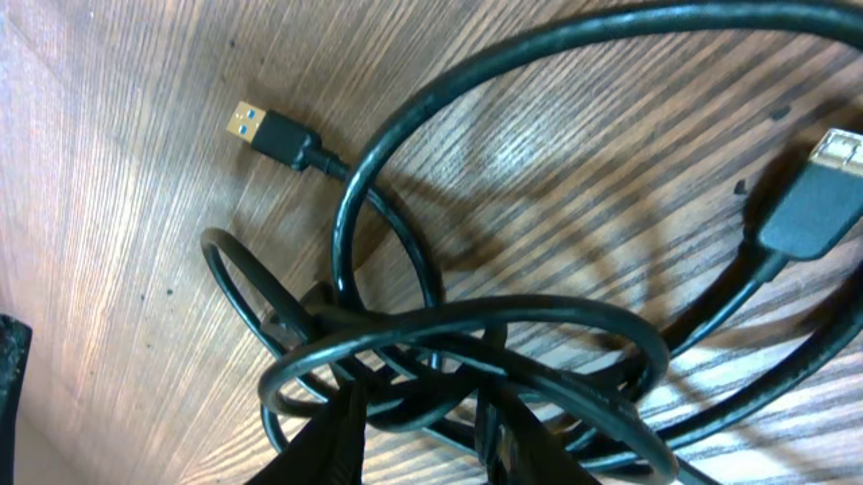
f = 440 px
**In the gripper's own frame, what is the left/right and up/down move toward the connector near <807, 220>?
Options: right: 0.08m / down: 0.04m | right: 0.08m / up: 0.04m | left: 0.08m / down: 0.04m | left: 0.08m / up: 0.04m**
right: 0.08m / up: 0.04m

**left or right to line up w/ the dark stain near <780, 113>?
Options: left | right**
right

**How far forward of the tool tip is the connector near <807, 220>, along the tool axis? Roughly is fine.**
0.01m

**Tell me whether the dark stain near <780, 113> is above or below the gripper axis in the wrist view, and how far.
Options: down: 0.06m | up: 0.06m**
up: 0.06m

**Estimate how much forward motion is left before the fingertips draw even with the dark stain near <780, 113>.
Options: 0.04m | 0.02m**
0.02m

